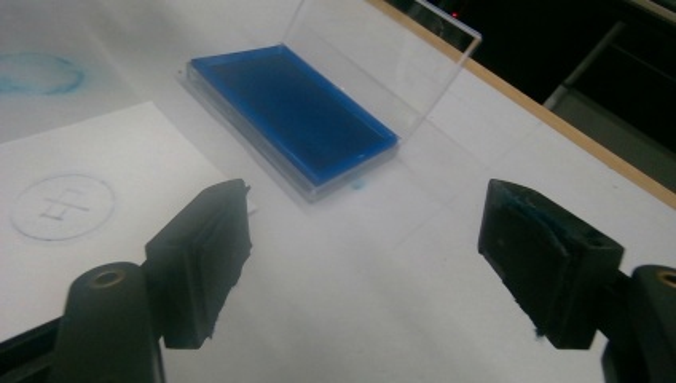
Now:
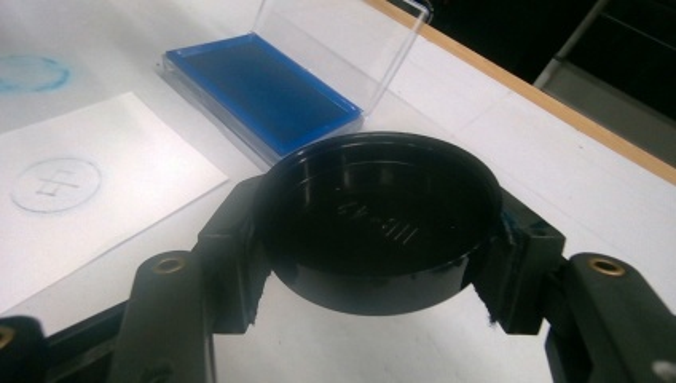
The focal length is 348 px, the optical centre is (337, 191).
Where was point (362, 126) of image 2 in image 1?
[397, 155]
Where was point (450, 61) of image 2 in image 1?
[479, 86]
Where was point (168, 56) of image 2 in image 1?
[193, 64]
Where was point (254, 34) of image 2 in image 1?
[283, 46]
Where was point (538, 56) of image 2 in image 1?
[547, 81]
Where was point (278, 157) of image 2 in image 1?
[311, 186]
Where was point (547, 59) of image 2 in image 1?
[555, 85]
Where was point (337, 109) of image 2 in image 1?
[373, 134]
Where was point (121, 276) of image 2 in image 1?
hidden
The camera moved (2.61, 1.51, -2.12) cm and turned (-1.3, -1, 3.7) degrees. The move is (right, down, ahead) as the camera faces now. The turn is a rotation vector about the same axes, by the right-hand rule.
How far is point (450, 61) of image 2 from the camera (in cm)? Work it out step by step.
Match in image 1: (479, 86)
Lens distortion: small
With the camera's turn undone = (479, 86) rotated by (1.3, 1, -3.7) degrees = (480, 67)
Parallax in x = 480 - 450 = 30 px
Pixels from centre = 480 - 337 = 143 px
Depth = (focal length * move right - pixels from centre * move ahead) / parallax = (348 * 2.61 - 143 * (-2.12)) / 30 = (908.28 - (-303.16)) / 30 = 1211.44 / 30 = 40.4 cm
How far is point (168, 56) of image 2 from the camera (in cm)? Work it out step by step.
Match in image 1: (193, 64)
Lens distortion: small
With the camera's turn undone = (193, 64) rotated by (1.3, 1, -3.7) degrees = (191, 65)
Parallax in x = 191 - 168 = 23 px
Pixels from centre = 191 - 337 = -146 px
Depth = (focal length * move right - pixels from centre * move ahead) / parallax = (348 * 2.61 - (-146) * (-2.12)) / 23 = (908.28 - 309.52) / 23 = 598.76 / 23 = 26.0 cm
